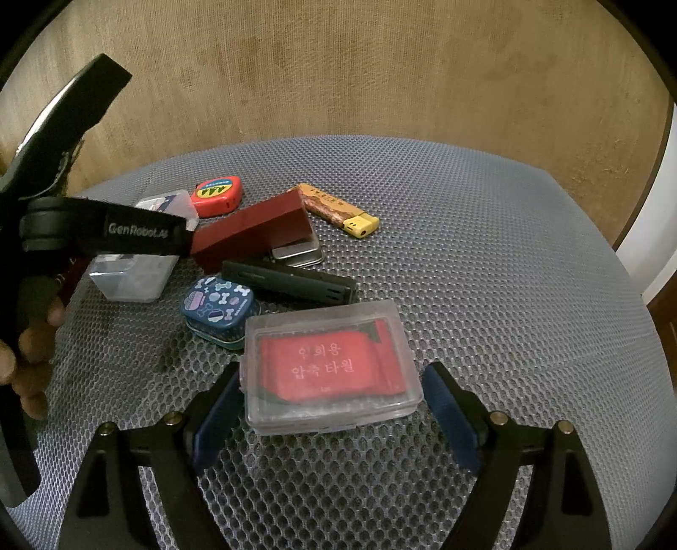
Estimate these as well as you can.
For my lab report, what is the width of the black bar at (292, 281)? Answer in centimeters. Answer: 1.4 centimeters
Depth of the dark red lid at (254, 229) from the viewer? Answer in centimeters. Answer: 14.7 centimeters
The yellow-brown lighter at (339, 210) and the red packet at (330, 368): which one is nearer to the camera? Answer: The red packet
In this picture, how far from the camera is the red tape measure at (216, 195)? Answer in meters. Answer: 0.194 meters
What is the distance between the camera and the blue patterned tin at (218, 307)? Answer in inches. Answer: 4.8 inches
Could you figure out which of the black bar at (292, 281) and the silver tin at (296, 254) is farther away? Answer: The silver tin
